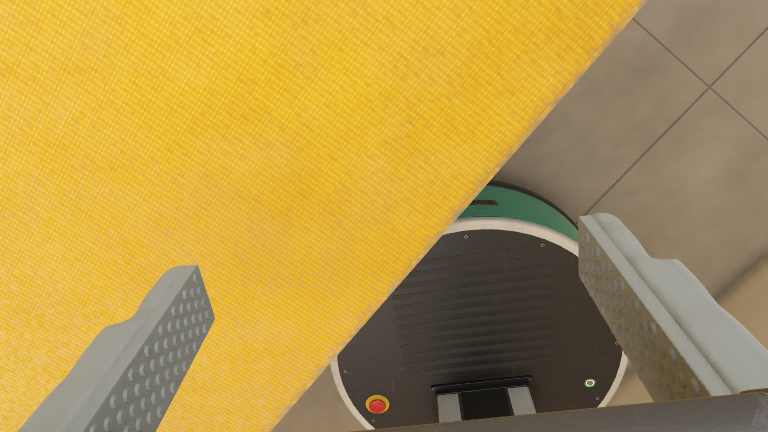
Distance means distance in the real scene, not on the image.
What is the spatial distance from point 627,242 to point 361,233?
0.857ft

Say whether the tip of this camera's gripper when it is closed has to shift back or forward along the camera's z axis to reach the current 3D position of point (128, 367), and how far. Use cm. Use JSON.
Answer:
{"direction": "back", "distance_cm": 4.2}

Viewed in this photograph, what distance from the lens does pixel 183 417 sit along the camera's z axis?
1.506 ft

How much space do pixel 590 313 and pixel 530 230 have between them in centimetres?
20.9

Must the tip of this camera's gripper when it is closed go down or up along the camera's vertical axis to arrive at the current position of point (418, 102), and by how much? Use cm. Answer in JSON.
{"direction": "up", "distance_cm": 8.8}

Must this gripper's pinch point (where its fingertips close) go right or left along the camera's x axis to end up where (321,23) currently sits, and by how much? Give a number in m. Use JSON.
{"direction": "left", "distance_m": 0.038}

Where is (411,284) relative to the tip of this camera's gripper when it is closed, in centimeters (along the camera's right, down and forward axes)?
(4.8, 10.7, 82.7)

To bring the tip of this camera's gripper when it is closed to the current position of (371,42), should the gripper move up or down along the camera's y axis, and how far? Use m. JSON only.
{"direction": "up", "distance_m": 0.121}

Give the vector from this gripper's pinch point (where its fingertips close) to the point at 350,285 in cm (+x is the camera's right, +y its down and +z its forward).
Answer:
(-2.6, 3.5, 24.0)

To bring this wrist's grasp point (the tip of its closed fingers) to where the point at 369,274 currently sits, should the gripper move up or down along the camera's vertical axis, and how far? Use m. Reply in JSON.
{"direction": "down", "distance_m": 0.026}

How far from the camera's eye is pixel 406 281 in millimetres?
990

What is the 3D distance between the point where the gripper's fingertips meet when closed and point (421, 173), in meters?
0.210

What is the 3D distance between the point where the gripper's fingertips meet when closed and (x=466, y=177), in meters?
0.215

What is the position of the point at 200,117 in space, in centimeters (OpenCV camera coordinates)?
(-11.8, -6.4, 35.5)

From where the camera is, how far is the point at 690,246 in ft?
4.095

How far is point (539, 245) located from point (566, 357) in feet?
0.820

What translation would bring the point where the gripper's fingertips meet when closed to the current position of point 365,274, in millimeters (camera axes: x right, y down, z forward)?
(-14, 26, 236)

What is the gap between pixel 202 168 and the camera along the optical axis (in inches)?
14.55

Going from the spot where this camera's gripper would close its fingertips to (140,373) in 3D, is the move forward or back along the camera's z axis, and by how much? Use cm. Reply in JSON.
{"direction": "back", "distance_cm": 3.8}

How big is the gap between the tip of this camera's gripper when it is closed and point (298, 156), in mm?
216
